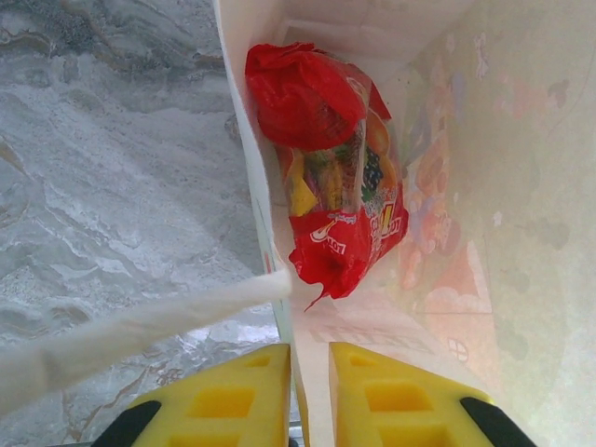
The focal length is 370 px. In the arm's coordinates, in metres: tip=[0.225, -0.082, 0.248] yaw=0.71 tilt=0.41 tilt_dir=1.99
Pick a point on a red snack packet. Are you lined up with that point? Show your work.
Red snack packet: pixel (323, 115)
Going straight down, the gripper lands at: (274, 249)
Offset right in the image ≈ 0.024 m
Offset up in the image ≈ 0.089 m
Image right, in the arm's axes = (cos(yaw), sin(yaw)) = (cos(0.71), sin(0.71)) = (0.758, 0.652)
Image up, in the arm's axes = (-sin(yaw), cos(yaw)) = (-0.652, 0.758)
Move = offset right · image right + offset up · image up = 0.024 · (0.758, 0.652) + 0.089 · (-0.652, 0.758) = (-0.040, 0.083) m
Goal = tip + move = (0.225, -0.082) + (-0.040, 0.083) = (0.185, 0.001) m
Distance to move = √((-0.040)² + 0.083²) = 0.092 m
Lined up (within 0.02 m)? 0.092 ≥ 0.02, so no
